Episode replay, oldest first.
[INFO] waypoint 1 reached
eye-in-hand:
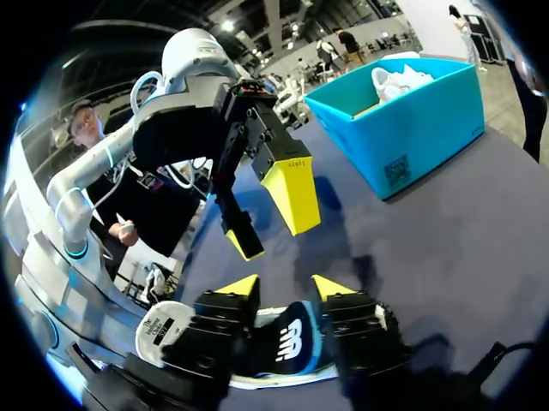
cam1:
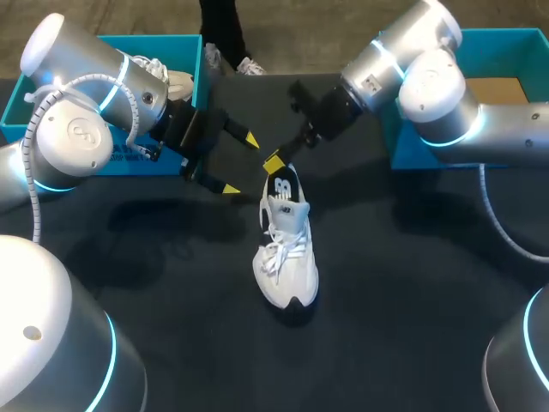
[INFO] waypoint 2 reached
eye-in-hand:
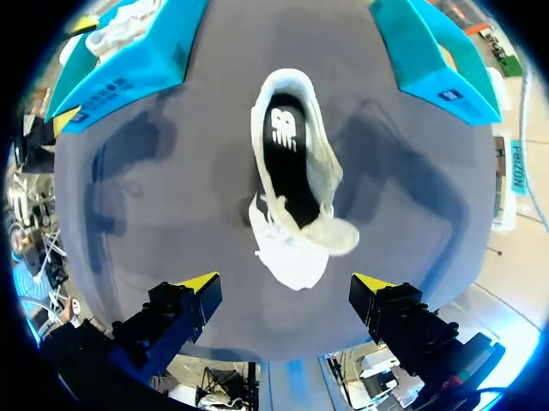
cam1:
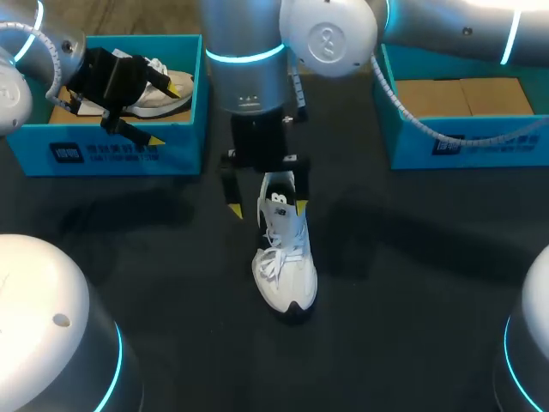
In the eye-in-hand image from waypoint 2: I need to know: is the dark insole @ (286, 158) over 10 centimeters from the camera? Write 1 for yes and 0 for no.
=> 1
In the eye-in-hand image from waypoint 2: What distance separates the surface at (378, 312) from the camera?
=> 7.3 centimeters
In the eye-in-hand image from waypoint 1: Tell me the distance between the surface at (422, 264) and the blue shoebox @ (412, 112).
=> 18.8 centimeters
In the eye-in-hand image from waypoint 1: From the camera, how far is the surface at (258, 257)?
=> 35.5 centimeters
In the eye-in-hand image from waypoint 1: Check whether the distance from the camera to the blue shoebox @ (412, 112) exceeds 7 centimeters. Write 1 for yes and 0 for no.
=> 1
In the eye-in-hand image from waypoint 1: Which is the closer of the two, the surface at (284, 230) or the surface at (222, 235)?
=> the surface at (284, 230)
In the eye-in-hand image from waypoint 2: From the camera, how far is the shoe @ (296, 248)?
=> 21.4 centimeters
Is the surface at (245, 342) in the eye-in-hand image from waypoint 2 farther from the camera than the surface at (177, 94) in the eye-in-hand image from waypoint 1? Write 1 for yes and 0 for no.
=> 1
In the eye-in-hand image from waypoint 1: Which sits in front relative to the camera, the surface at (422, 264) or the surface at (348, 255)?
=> the surface at (422, 264)
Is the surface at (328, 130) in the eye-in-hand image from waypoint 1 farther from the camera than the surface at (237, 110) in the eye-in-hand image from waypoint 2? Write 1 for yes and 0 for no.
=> 1
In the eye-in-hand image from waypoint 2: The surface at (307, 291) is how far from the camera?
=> 31.3 centimeters
